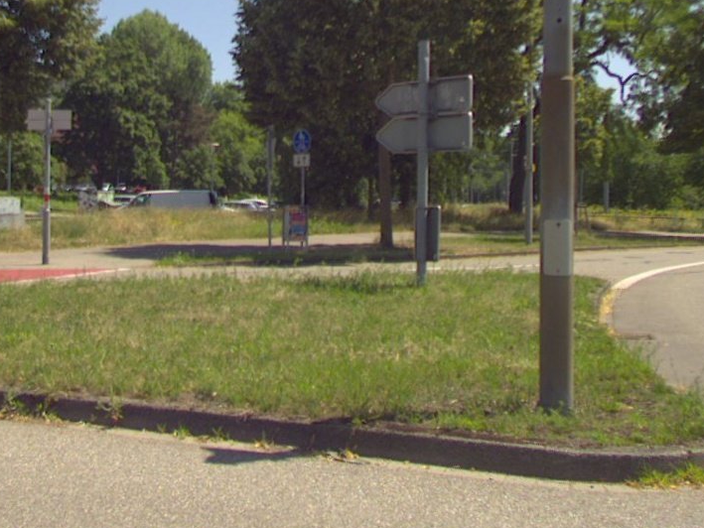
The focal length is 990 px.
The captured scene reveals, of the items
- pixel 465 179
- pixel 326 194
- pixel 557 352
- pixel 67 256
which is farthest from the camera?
pixel 465 179

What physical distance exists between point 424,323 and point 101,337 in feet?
11.3

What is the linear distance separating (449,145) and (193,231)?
18633 millimetres

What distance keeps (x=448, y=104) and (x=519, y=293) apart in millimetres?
2656

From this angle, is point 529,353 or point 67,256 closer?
point 529,353

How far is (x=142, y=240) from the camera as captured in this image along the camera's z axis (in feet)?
93.3

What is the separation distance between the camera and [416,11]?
2324 centimetres

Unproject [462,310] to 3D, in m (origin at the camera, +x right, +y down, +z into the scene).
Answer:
(1.19, 0.49, 11.65)

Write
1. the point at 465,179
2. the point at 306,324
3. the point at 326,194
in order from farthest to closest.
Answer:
the point at 465,179 > the point at 326,194 > the point at 306,324

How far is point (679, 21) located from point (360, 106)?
1894 centimetres

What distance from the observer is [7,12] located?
24.4 metres

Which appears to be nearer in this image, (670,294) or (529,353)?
(529,353)

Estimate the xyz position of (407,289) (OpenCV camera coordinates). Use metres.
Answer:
(0.70, 0.32, 13.66)

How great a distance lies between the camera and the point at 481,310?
37.6 feet

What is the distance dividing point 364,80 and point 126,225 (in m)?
9.32

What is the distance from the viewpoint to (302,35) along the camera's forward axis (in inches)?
1011

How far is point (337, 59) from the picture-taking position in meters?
24.0

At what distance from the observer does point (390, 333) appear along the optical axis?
9380 mm

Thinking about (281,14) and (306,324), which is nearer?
(306,324)

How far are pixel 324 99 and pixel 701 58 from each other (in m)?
20.9

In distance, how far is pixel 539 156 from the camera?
30.4 metres

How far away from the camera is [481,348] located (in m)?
8.76

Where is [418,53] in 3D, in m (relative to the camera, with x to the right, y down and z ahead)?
(1.53, -4.91, 24.01)
